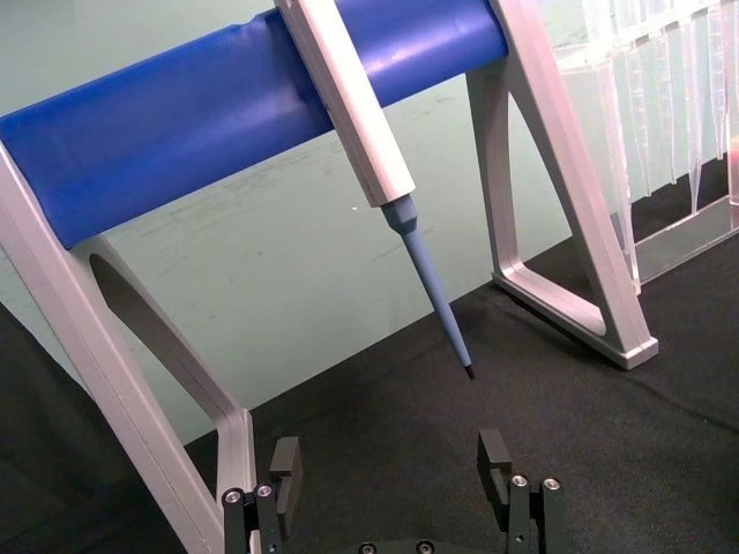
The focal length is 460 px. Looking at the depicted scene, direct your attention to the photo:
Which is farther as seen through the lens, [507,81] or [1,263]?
[1,263]

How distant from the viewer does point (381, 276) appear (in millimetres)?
739

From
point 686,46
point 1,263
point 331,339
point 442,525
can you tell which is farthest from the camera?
point 331,339

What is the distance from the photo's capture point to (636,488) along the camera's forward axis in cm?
22.8

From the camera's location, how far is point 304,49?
0.700ft

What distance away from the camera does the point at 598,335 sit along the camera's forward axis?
12.32 inches

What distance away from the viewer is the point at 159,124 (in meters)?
0.230

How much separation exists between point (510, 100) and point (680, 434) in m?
0.604

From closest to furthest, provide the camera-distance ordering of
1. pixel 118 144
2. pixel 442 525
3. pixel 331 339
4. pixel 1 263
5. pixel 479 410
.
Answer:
pixel 118 144
pixel 442 525
pixel 479 410
pixel 1 263
pixel 331 339

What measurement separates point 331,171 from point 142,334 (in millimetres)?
411

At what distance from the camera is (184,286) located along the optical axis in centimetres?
64.1

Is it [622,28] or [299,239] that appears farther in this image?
[299,239]

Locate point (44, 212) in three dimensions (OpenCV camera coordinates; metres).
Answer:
(-0.163, -0.029, 0.225)

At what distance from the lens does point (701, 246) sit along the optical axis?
0.359 meters

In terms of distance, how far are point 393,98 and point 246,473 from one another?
0.908 feet

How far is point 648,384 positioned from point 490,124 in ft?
0.661

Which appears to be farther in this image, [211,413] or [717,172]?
[717,172]

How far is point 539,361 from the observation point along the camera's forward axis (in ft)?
1.061

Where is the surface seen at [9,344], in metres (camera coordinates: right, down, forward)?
(-0.437, 0.090, 0.545)

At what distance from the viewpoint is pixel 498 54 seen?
0.253 m

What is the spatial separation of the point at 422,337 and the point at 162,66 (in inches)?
11.16

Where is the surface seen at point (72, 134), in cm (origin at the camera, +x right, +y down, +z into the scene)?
(-14.9, -6.8, 22.4)

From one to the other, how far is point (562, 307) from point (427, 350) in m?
0.113
